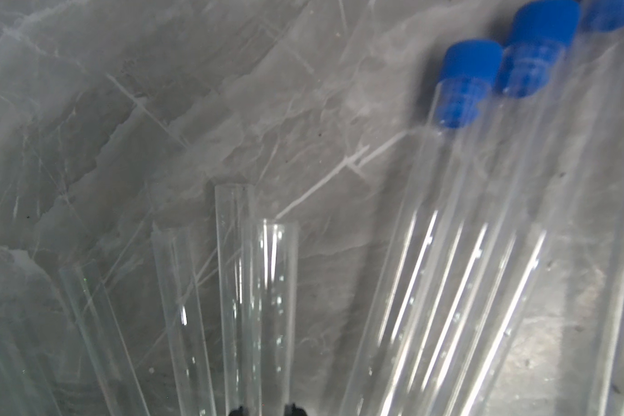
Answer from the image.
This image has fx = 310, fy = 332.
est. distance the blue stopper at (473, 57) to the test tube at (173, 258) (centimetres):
12.6
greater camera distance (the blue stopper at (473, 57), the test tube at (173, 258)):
test tube
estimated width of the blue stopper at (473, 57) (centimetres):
1.5
